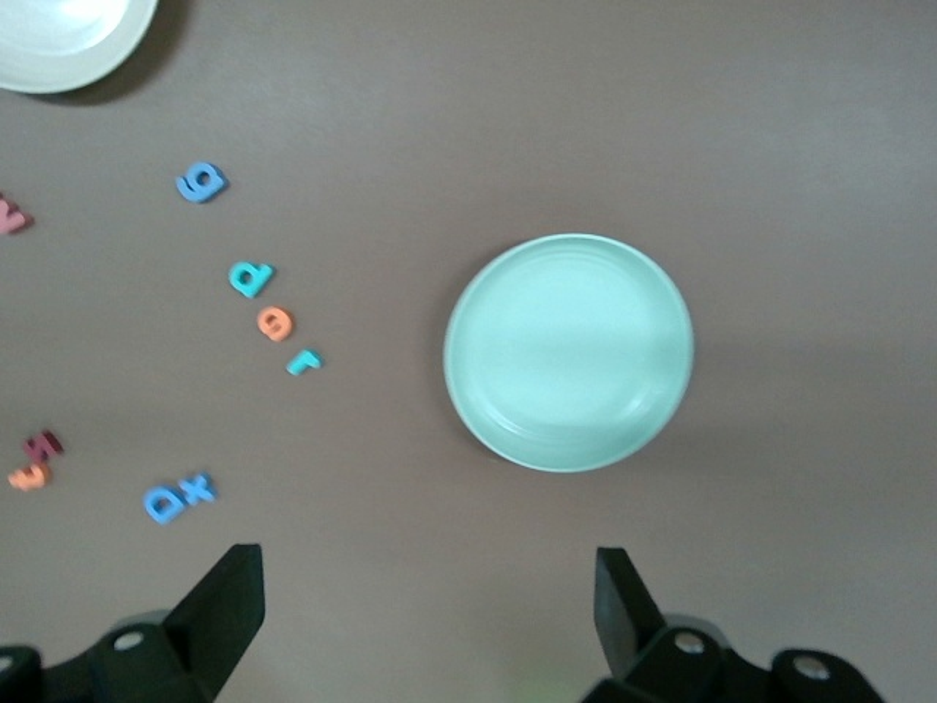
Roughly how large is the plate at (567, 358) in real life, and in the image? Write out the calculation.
Physical size ~ 20.0 cm
Opposite edges: (444, 352), (691, 352)
Size in pixels = 691 - 444 = 247 px
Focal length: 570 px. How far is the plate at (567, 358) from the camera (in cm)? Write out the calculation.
Depth = focal length * physical size / size in pixels = 570 * 20.0 / 247 = 46.2 cm
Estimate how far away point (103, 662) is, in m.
0.100
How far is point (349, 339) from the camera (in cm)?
47.5
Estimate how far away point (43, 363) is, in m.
0.475
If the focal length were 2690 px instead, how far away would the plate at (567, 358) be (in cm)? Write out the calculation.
Depth = focal length * physical size / size in pixels = 2690 * 20.0 / 247 = 217.8 cm
